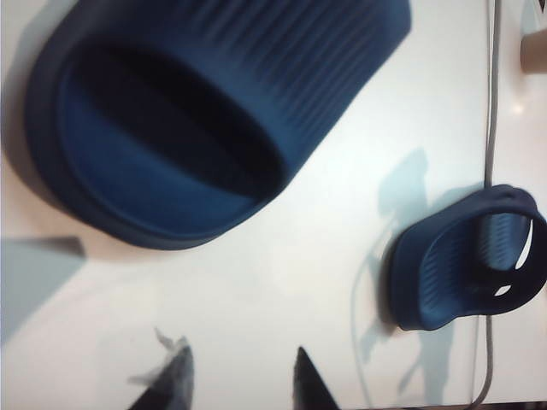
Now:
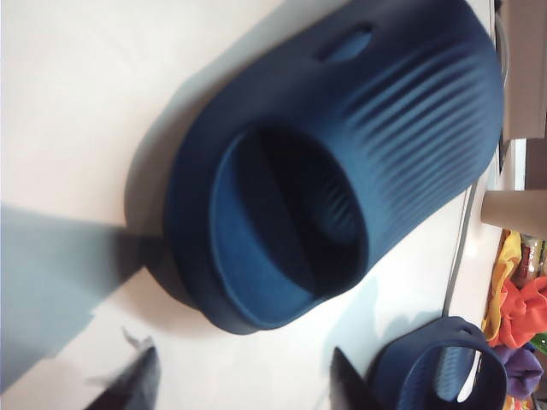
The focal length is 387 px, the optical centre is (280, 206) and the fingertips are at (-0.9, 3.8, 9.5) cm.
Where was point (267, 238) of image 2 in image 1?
[176, 156]
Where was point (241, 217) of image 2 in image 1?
[129, 141]
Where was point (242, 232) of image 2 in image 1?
[135, 156]
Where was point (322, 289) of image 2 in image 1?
[264, 192]
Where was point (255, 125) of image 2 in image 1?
[82, 47]
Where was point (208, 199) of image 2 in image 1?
[61, 134]
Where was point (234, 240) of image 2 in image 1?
[125, 167]
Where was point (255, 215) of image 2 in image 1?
[148, 137]
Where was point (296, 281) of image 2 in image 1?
[230, 189]
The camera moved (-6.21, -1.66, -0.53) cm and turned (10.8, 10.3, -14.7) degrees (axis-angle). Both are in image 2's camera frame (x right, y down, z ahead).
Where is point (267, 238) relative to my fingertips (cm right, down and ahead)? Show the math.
In image 1: (176, 156)
Lens distortion: small
Without the rotation = (176, 156) rotated by (-10.8, -10.3, 14.7) degrees = (107, 193)
Disparity in x = 107 - 267 = -160 px
Pixels from centre = 107 - 280 = -173 px
Depth = (focal length * move right - pixels from centre * move ahead) / disparity = (387 * (-6.21) - (-173) * (-0.53)) / (-160) = (-2403.27 - 91.69) / (-160) = -2494.96 / (-160) = 15.6 cm
Right of the camera = (x - centre x) * depth / focal length = (267 - 280) * 15.6 / 387 = -0.5 cm
Down from the camera = (y - centre y) * depth / focal length = (238 - 206) * 15.6 / 387 = 1.3 cm
Offset = (right, down, depth) - fingertips = (-0.5, 1.3, 15.6) - (-0.9, 3.8, 9.5) = (0.4, -2.5, 6.1) cm
Between the fingers? no
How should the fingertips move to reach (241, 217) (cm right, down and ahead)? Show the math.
In image 1: (129, 141)
Lens distortion: small
Without the rotation = (129, 141) rotated by (-10.8, -10.3, 14.7) degrees = (62, 164)
Disparity in x = 62 - 241 = -179 px
Pixels from centre = 62 - 280 = -218 px
Depth = (focal length * move right - pixels from centre * move ahead) / disparity = (387 * (-6.21) - (-218) * (-0.53)) / (-179) = (-2403.27 - 115.54) / (-179) = -2518.81 / (-179) = 14.1 cm
Right of the camera = (x - centre x) * depth / focal length = (241 - 280) * 14.1 / 387 = -1.4 cm
Down from the camera = (y - centre y) * depth / focal length = (217 - 206) * 14.1 / 387 = 0.4 cm
Offset = (right, down, depth) - fingertips = (-1.4, 0.4, 14.1) - (-0.9, 3.8, 9.5) = (-0.5, -3.4, 4.6) cm
Between the fingers? no
